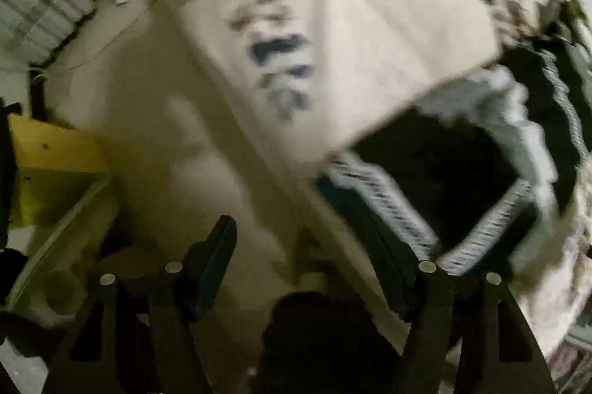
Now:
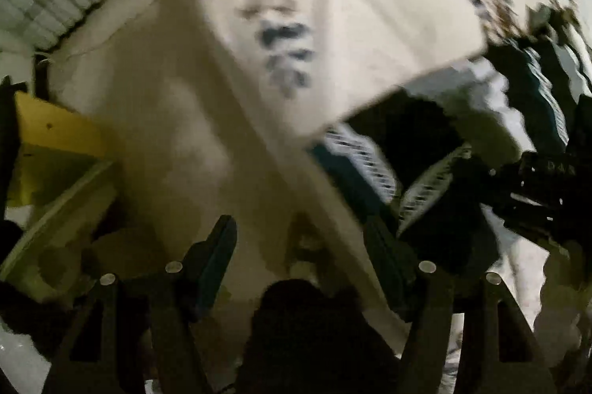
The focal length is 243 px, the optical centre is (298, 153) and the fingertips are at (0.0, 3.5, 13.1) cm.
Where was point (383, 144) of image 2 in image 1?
[394, 173]
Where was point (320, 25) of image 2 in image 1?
[319, 35]
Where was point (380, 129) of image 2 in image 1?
[389, 155]
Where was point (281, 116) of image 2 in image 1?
[279, 143]
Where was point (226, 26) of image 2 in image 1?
[215, 39]
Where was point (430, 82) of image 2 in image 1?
[444, 97]
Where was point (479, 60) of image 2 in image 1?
[495, 67]
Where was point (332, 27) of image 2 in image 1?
[332, 36]
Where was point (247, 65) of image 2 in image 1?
[239, 85]
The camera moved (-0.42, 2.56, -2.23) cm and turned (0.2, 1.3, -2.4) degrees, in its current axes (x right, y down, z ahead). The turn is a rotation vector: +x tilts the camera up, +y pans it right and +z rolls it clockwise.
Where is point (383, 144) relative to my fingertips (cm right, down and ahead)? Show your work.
In image 1: (394, 173)
Lens distortion: small
Corrected for the turn = (394, 173) rotated by (-0.2, -1.3, 2.4) degrees = (387, 178)
Parallax in y = 178 - 144 = 34 px
Pixels from centre = 178 - 153 = 25 px
Depth = (focal length * move down - pixels from centre * move ahead) / parallax = (243 * 2.56 - 25 * (-2.23)) / 34 = (622.08 - (-55.75)) / 34 = 677.83 / 34 = 19.9 cm
Right of the camera: about 7.2 cm
Down from the camera: about -0.8 cm
From the fingertips = (right, down, depth) - fingertips = (7.2, -0.8, 19.9) - (0.0, 3.5, 13.1) = (7.2, -4.3, 6.8) cm
Between the fingers? no
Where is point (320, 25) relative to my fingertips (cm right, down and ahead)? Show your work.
In image 1: (319, 35)
Lens distortion: too large to triangulate
Depth by eye: about 21.2 cm
Right of the camera: about 2.2 cm
Down from the camera: about -12.4 cm
From the fingertips = (right, down, depth) - fingertips = (2.2, -12.4, 21.2) - (0.0, 3.5, 13.1) = (2.2, -15.9, 8.1) cm
Between the fingers? no
